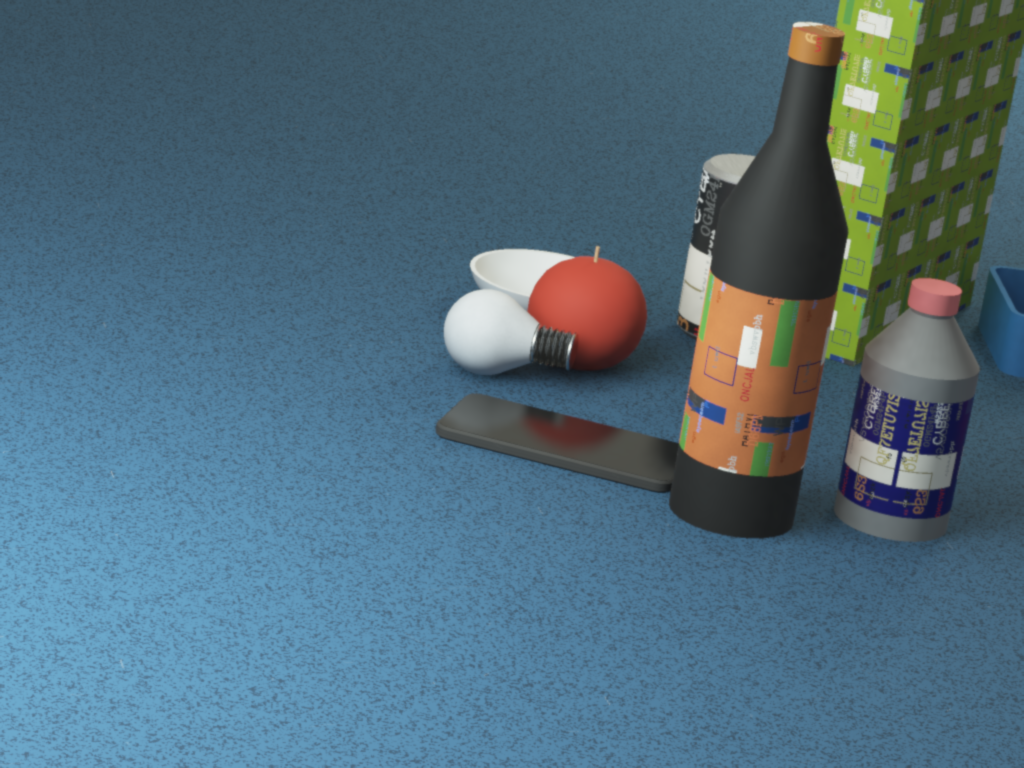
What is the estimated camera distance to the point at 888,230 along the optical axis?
2278 millimetres

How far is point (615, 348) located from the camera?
2.18 m

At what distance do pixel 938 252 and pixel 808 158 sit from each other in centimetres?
48.3

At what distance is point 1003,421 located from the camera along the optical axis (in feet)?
7.34

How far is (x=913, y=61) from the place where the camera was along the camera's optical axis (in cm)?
222.5

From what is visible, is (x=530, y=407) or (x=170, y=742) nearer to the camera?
(x=170, y=742)

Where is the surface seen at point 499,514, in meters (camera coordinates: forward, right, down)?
(1.952, -0.007, 0.076)

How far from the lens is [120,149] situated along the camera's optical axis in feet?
8.29

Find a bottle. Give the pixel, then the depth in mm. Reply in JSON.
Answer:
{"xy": [767, 314], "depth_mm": 1925}

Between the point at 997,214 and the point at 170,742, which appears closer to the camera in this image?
the point at 170,742

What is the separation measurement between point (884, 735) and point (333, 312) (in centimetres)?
63.6

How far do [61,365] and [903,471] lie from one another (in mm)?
525

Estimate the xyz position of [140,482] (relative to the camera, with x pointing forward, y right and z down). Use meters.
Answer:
(1.917, -0.213, 0.057)

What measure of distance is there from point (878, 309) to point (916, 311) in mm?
323

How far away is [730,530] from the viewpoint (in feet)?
6.47

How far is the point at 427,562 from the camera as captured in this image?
1.87m

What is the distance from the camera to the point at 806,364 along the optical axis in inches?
76.54

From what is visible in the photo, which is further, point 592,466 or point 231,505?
point 592,466
